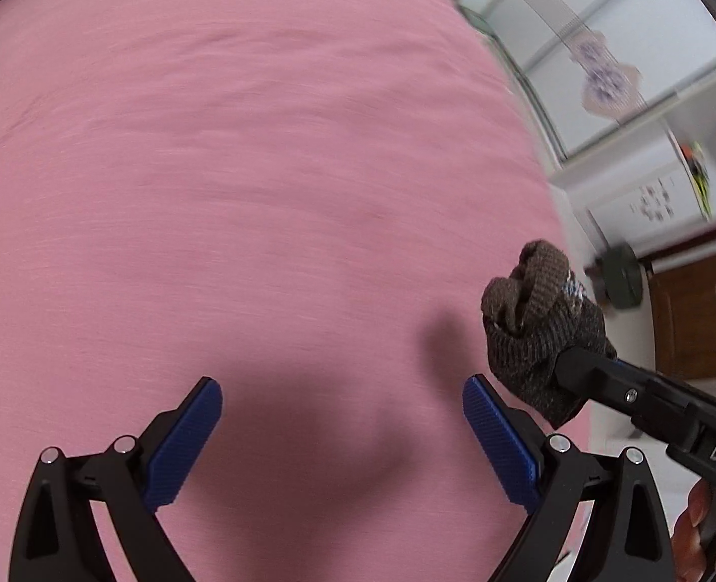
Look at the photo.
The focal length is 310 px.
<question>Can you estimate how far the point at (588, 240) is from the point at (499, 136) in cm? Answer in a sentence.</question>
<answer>As the crow flies, the point at (499, 136) to the point at (588, 240) is 144.4 cm.</answer>
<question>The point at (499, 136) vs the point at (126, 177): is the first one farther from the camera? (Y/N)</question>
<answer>Y</answer>
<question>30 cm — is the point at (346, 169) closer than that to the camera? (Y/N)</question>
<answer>Y</answer>
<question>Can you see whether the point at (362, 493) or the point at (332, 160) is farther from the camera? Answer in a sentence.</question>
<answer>Of the point at (362, 493) and the point at (332, 160), the one with the larger depth is the point at (332, 160).</answer>
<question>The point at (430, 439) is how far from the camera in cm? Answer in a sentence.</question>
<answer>As far as I can tell, the point at (430, 439) is 19.6 cm from the camera.</answer>
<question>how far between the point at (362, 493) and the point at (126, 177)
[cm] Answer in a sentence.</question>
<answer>A string stretched from the point at (362, 493) to the point at (126, 177) would measure 26.8 cm.</answer>
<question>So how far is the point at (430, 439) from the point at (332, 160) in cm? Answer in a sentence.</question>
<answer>The actual distance between the point at (430, 439) and the point at (332, 160) is close to 21.3 cm.</answer>
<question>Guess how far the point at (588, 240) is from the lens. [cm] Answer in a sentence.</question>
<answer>From the lens, the point at (588, 240) is about 129.5 cm away.</answer>
